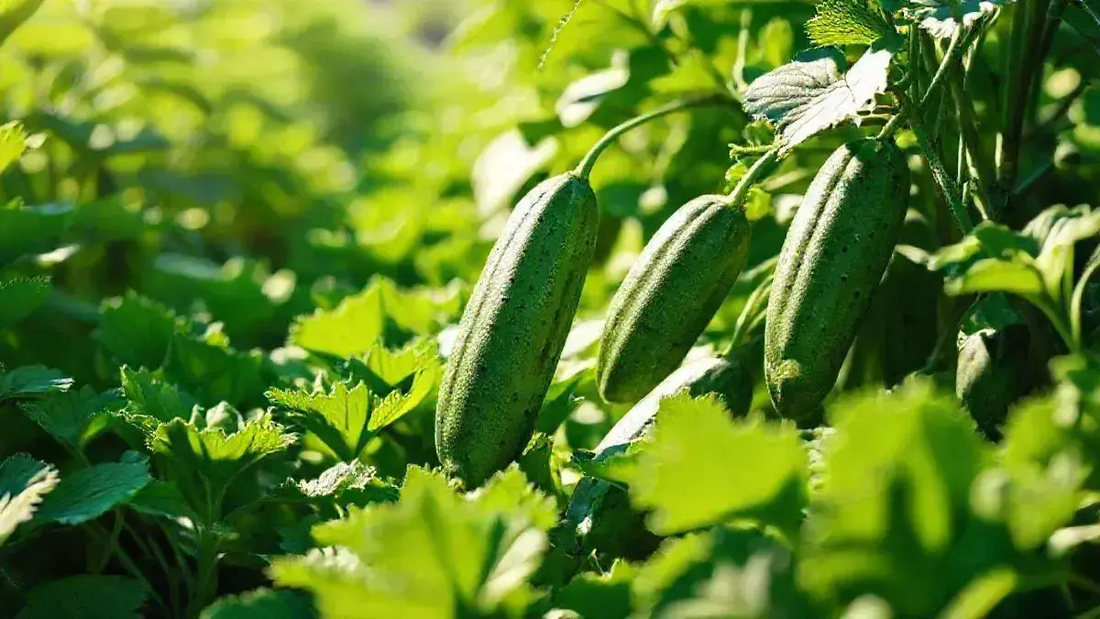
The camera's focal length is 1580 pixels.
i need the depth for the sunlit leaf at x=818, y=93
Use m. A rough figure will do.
I'd estimate 0.59 m.

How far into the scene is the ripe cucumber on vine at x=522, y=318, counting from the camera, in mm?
About 603 mm.

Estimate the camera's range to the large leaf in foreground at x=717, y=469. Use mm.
The depth is 492 mm.

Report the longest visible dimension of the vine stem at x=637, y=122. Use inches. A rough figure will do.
Roughly 3 in.

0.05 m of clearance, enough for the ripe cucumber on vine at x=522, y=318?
yes

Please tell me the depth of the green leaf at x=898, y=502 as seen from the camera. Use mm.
About 466 mm from the camera.

